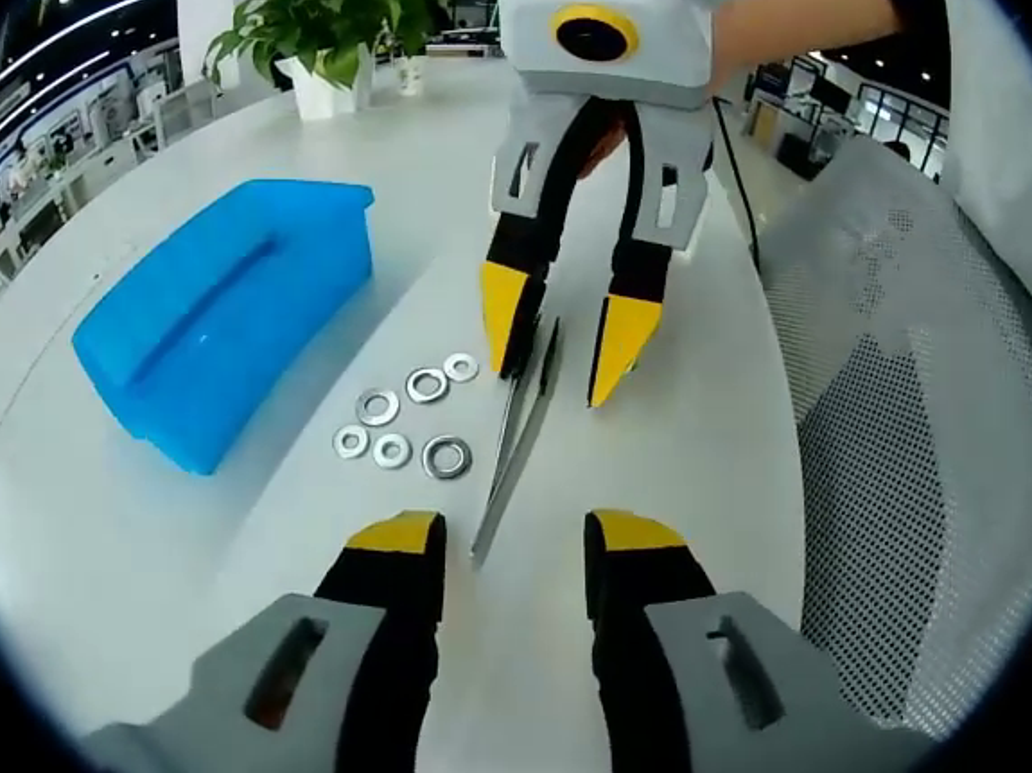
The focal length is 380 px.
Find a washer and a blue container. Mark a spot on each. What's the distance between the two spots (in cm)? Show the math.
Washer: at (446, 442), depth ≈ 14.5 cm
Blue container: at (246, 251), depth ≈ 21.4 cm
Offset in the image plane ≈ 19.1 cm
Depth offset = 21.4 − 14.5 = 6.9 cm
Distance = √(offset in the image plane² + depth offset²) = √(19.1² + 6.9²) = 20.3 cm
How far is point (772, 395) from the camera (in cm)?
17.2
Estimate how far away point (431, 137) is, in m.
0.40
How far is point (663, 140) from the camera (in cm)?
12.4
